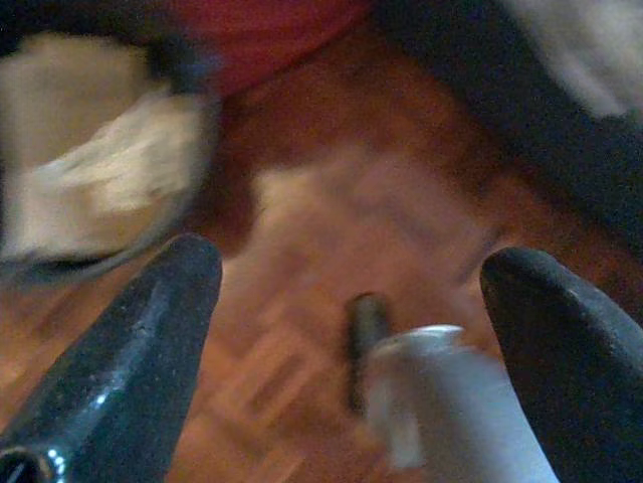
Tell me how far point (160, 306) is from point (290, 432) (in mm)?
617

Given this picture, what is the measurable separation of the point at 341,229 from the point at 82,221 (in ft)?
1.153

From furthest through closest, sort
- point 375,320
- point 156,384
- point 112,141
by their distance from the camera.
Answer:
point 375,320 → point 112,141 → point 156,384

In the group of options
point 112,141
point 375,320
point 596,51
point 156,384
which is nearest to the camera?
point 156,384

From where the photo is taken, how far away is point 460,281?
0.660 metres

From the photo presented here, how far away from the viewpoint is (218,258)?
3.83 inches

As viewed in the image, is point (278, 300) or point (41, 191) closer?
point (41, 191)

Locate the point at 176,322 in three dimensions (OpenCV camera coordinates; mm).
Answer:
(-26, 14, 70)

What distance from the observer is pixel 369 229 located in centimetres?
64.8

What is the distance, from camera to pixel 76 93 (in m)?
0.443

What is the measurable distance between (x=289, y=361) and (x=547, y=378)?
0.577 metres

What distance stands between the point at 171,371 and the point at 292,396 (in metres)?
0.594

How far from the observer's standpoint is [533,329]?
0.080m

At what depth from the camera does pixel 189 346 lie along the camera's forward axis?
0.245ft

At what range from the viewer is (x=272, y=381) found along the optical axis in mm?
619

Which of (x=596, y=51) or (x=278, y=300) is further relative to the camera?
(x=278, y=300)

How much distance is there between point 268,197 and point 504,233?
39.8 centimetres

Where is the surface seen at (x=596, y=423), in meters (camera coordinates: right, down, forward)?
(0.043, 0.029, 0.064)

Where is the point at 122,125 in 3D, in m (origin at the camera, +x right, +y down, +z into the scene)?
(-0.227, -0.130, 0.451)

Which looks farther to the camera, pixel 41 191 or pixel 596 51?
pixel 41 191

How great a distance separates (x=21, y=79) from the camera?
16.58 inches

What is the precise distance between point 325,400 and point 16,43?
1.918 ft

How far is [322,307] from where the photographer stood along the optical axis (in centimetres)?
63.2
